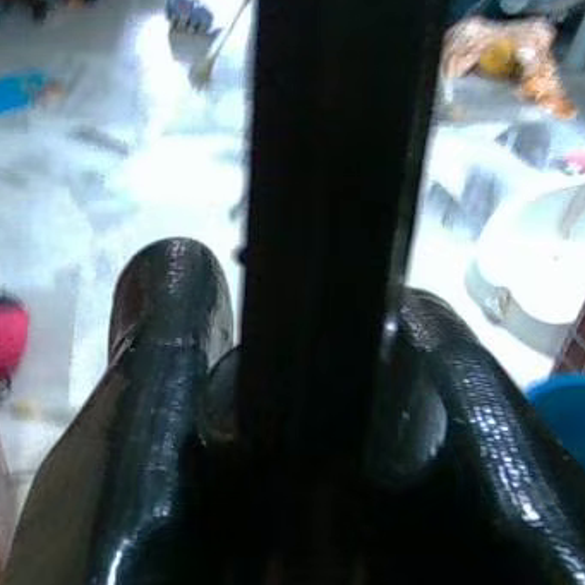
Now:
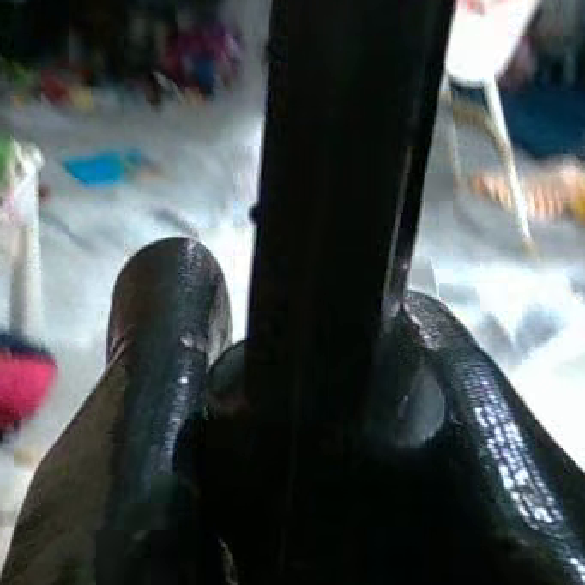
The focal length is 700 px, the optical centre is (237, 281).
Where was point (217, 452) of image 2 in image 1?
on the gripper
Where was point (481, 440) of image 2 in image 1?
on the gripper
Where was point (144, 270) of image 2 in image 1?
on the gripper
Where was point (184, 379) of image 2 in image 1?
on the gripper
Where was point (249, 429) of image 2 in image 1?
on the gripper
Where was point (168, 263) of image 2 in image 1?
on the gripper
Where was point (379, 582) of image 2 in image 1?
on the gripper
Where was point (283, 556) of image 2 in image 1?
on the gripper
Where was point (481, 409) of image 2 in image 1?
on the gripper
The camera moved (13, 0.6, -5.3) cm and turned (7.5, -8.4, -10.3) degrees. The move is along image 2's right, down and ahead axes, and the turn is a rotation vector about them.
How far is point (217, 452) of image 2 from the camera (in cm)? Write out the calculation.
Match in image 1: it moves with the camera, so can't triangulate
Estimated depth ≈ 6.3 cm
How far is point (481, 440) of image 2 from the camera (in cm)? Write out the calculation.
Match in image 1: it moves with the camera, so can't triangulate
Estimated depth ≈ 6.2 cm
